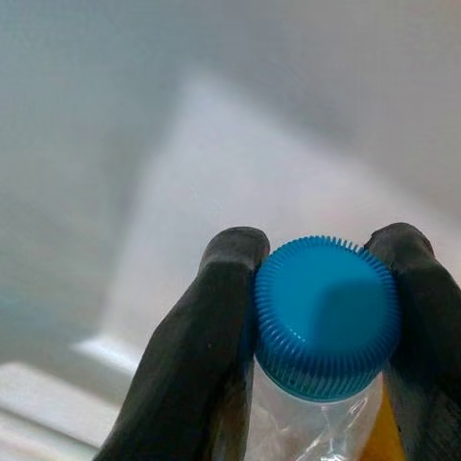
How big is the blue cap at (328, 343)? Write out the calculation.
True size: about 3.2 cm
Edges: (325, 237), (330, 401)
Apparent size = sqrt((330 - 325)^2 + (401 - 237)^2) = 164 px
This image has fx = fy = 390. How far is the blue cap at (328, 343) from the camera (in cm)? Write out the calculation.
Depth = focal length * true size / apparent size = 390 * 3.2 / 164 = 7.6 cm
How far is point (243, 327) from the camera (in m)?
0.064
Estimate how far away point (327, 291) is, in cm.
7.3
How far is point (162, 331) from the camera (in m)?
0.065
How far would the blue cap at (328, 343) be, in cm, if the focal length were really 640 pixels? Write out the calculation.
Depth = focal length * true size / apparent size = 640 * 3.2 / 164 = 12.5 cm
